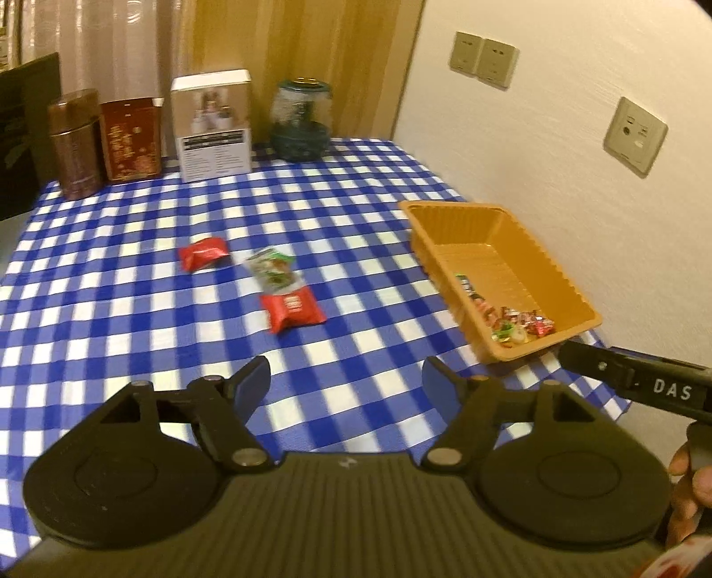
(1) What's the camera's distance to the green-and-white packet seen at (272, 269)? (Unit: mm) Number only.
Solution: 369
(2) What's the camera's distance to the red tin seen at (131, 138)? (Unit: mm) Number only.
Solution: 464
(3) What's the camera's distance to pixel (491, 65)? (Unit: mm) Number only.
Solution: 484
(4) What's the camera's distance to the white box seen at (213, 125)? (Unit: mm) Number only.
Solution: 494
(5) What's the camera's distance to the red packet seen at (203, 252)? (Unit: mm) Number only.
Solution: 396
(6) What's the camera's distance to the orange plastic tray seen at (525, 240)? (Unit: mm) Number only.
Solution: 469
